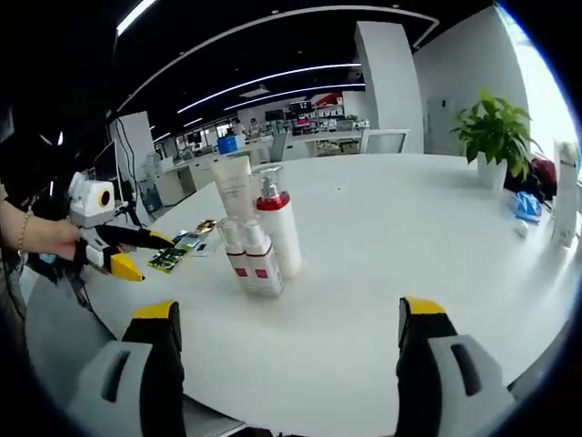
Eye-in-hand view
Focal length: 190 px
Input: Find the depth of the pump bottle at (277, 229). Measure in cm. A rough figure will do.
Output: About 24 centimeters
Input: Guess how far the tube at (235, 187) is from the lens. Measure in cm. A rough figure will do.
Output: About 25 centimeters
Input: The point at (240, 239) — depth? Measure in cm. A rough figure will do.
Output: About 22 centimeters
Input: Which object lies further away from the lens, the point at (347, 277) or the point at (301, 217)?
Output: The point at (301, 217)
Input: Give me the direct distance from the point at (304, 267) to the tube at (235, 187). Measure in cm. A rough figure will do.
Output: About 17 centimeters
